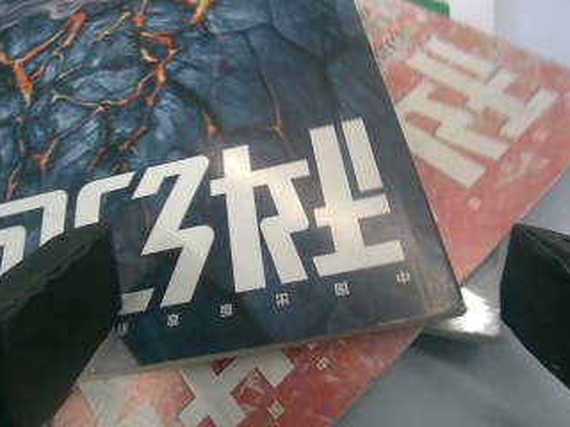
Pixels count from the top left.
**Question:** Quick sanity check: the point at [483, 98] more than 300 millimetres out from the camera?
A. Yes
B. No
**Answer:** B

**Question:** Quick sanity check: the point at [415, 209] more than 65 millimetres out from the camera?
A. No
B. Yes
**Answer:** B

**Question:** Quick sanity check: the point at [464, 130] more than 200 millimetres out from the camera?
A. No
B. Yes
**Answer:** A

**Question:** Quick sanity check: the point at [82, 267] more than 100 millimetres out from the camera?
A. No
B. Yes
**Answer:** A

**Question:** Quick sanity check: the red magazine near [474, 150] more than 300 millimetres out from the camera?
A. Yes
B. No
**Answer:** B

